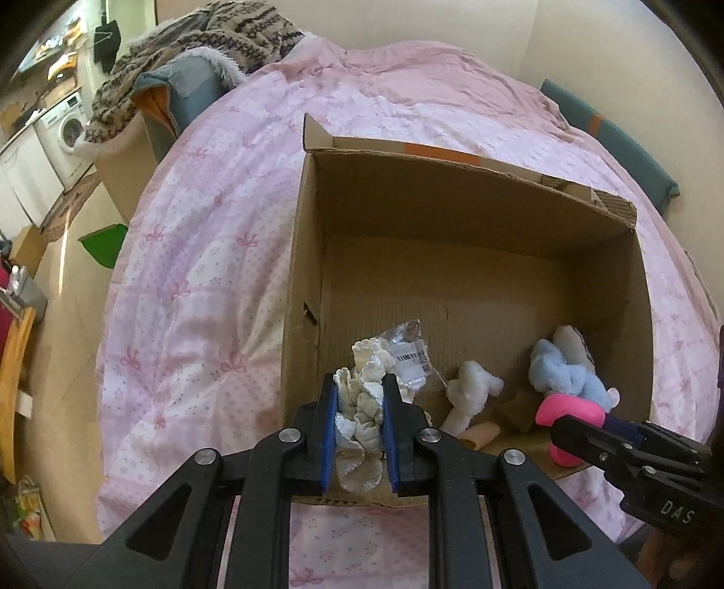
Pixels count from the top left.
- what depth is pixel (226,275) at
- 24.5cm.
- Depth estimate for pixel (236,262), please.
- 25.4cm.
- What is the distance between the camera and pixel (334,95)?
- 50.5cm.
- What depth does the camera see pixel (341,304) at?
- 22.4cm.
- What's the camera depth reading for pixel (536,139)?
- 62.0cm.
